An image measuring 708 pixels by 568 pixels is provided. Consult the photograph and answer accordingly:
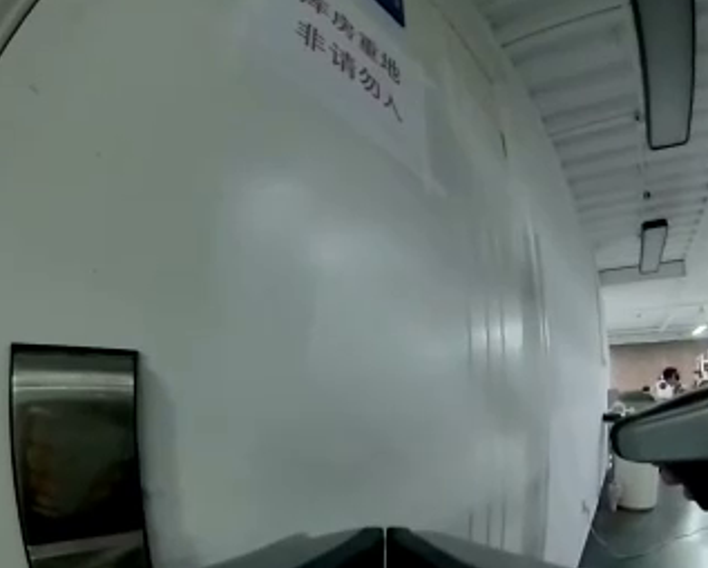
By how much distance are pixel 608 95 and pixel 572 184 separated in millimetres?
855

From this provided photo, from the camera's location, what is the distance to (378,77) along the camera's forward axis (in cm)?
44.8

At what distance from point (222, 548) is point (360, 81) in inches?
19.77

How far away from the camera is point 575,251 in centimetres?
175.5

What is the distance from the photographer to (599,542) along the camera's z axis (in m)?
1.756

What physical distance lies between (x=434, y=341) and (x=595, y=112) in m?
2.083

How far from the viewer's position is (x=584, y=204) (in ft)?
8.123

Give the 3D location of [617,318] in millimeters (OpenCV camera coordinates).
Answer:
(4383, 381, 4718)

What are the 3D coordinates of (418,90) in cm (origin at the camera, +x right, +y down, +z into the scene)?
(10.0, -32.1, 53.6)

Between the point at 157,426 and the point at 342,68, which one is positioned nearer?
the point at 157,426

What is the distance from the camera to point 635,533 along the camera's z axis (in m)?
1.761

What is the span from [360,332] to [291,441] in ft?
0.415

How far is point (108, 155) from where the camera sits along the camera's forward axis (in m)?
0.192

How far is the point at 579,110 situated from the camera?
1.663 m

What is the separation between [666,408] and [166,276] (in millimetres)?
313

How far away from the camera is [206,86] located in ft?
0.835

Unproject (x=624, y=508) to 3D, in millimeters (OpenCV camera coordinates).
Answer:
(2617, 2017, 2166)

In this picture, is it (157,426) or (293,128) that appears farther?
(293,128)

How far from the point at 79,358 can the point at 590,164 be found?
2.736 metres

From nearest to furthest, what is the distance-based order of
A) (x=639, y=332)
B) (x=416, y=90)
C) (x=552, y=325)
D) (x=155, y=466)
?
(x=155, y=466) < (x=416, y=90) < (x=552, y=325) < (x=639, y=332)

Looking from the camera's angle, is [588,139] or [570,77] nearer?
[570,77]

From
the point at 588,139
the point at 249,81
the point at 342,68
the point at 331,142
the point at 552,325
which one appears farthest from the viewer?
the point at 588,139

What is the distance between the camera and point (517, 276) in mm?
755
